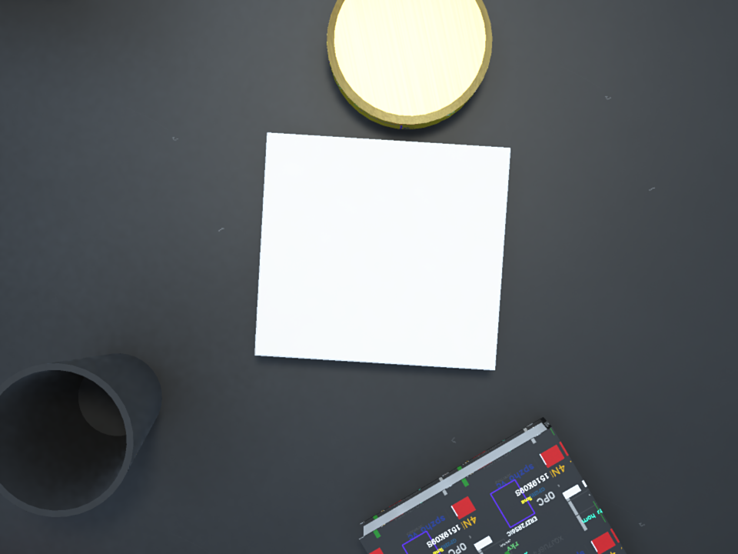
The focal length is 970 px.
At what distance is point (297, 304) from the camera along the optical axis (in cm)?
50.7

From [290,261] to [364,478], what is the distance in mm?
132

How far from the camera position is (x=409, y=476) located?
0.542 metres

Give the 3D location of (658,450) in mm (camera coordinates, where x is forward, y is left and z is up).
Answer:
(541, -162, -97)

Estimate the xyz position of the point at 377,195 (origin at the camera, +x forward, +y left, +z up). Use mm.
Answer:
(504, -4, 42)

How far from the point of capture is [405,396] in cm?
54.0

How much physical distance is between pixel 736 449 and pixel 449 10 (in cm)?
28.8

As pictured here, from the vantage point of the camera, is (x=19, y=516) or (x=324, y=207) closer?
(x=324, y=207)

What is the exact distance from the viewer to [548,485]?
0.516m

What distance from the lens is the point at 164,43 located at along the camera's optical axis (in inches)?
20.81

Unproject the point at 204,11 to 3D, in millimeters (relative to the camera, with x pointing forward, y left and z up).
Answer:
(528, 90, 144)

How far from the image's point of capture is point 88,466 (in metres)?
0.488

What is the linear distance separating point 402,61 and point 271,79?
7.9 centimetres

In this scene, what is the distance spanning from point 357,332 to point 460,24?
0.546ft

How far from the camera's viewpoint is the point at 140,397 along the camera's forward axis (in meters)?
0.471

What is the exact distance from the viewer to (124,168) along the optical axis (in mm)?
533

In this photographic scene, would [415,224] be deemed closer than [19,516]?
Yes

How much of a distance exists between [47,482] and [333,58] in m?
0.251

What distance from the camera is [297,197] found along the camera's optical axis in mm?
504

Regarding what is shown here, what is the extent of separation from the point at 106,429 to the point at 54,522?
6.2 centimetres
